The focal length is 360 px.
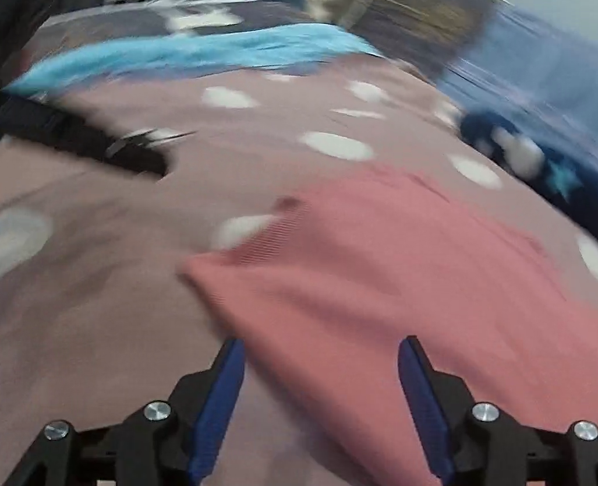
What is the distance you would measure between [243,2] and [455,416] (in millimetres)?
1050

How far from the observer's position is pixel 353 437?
141 millimetres

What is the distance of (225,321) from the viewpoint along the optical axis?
177 millimetres

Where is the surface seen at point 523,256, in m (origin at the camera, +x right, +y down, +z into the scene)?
(0.205, 0.012, 0.281)

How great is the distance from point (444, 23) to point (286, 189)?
1.16 metres

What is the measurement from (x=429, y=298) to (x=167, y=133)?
29.6cm

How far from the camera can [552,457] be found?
5.6cm

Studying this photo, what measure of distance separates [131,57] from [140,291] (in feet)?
1.46

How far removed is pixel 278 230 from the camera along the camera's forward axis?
0.22 m

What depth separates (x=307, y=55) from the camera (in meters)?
0.67

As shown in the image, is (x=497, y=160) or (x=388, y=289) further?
(x=497, y=160)

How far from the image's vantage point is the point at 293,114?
0.44 meters

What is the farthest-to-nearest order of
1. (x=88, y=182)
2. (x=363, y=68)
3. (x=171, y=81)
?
(x=363, y=68), (x=171, y=81), (x=88, y=182)

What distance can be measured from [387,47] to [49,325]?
4.204 ft

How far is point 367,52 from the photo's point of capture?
2.395 feet

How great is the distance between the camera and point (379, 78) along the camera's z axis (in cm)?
70.0

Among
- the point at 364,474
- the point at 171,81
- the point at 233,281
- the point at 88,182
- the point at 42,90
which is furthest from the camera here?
the point at 171,81

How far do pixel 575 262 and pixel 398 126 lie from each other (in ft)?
0.99

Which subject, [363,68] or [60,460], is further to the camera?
[363,68]

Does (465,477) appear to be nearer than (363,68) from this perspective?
Yes

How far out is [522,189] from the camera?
0.42 m

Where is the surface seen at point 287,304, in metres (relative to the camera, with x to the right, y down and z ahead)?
(-0.006, 0.033, 0.192)

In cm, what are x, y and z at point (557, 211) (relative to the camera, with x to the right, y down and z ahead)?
(36.5, -4.7, 41.0)
